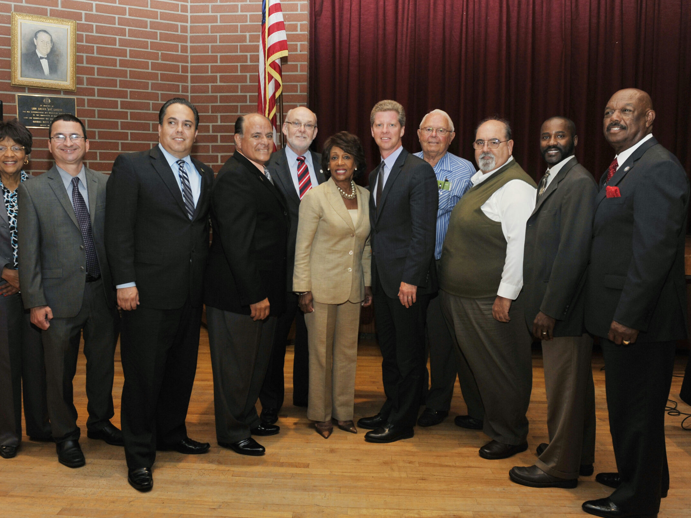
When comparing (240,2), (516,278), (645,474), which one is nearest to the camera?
(645,474)

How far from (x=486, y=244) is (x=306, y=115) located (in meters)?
1.38

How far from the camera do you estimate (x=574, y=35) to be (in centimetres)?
544

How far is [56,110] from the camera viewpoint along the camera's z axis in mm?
5236

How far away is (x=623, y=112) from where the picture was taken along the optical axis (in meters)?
2.29

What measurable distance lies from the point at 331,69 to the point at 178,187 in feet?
11.5

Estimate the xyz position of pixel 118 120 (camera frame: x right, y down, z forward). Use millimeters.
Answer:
(-2275, -1395, 5516)

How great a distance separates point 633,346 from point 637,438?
37 cm

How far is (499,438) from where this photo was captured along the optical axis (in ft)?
9.74

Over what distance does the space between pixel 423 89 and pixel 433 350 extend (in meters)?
3.18

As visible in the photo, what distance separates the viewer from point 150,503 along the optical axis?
2.40 metres

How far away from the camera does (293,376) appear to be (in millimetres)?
3619

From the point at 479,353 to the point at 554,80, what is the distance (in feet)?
11.9

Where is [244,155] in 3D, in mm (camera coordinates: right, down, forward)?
(-517, -531, 2845)

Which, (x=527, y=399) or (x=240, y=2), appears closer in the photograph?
(x=527, y=399)

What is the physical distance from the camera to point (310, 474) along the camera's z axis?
8.85ft

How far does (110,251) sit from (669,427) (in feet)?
10.8

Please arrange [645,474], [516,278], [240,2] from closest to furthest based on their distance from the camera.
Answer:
[645,474] → [516,278] → [240,2]

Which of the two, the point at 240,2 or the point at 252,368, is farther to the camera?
the point at 240,2

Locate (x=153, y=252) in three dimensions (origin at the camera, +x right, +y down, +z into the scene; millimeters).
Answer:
(-884, -30, 2538)

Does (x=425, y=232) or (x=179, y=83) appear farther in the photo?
(x=179, y=83)

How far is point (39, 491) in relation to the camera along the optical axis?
246 centimetres

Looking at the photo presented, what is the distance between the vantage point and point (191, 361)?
9.24ft
